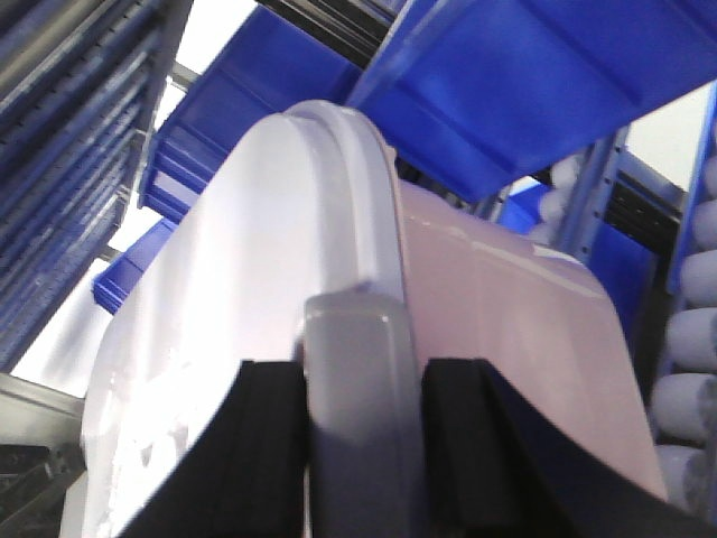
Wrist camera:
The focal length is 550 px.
[request] From the camera, how far is pixel [370, 454]?
1: 24 mm
2: 95 mm
3: 190 mm
4: 48 mm
[reply] 2
[request] From the camera, how far is the grey handle @ [350, 337]?
1: 105 mm
2: 181 mm
3: 61 mm
4: 36 mm
[reply] 1
[request] From the camera, how far is pixel [301, 122]?
1: 170 mm
2: 109 mm
[reply] 1
[request] From the camera, how far is pixel [315, 151]?
1: 330 mm
2: 72 mm
3: 154 mm
[reply] 3
[request] From the camera, how far is pixel [420, 512]?
1: 65 mm
2: 91 mm
[reply] 2
[request] From the camera, how far is pixel [638, 499]?
1: 101 mm
2: 68 mm
[reply] 2
[request] Camera distance of pixel [28, 133]?
1: 884 mm
2: 1907 mm
[reply] 1
[request] At what distance from the camera does pixel [251, 309] appear?
1: 94 mm
2: 55 mm
3: 277 mm
4: 162 mm
[reply] 4
